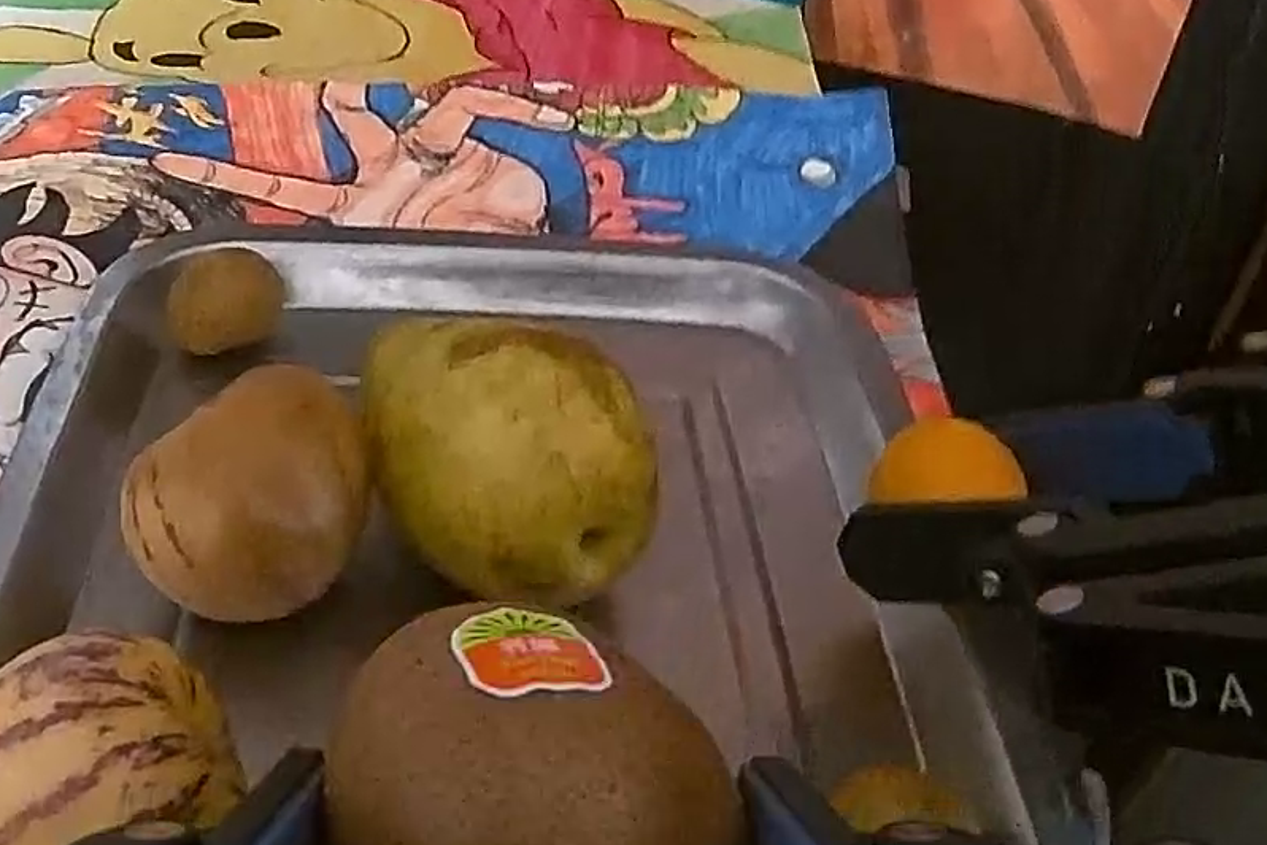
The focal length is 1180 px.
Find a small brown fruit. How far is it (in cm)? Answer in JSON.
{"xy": [226, 299], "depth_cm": 28.0}
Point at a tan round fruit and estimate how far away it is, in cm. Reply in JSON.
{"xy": [250, 493], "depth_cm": 20.0}
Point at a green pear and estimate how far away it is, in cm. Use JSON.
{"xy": [512, 461], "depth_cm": 20.5}
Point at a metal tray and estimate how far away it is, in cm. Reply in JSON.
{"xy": [750, 490], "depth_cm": 26.7}
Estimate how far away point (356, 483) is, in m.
0.212
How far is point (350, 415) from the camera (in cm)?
21.7
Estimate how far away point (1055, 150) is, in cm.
81.7
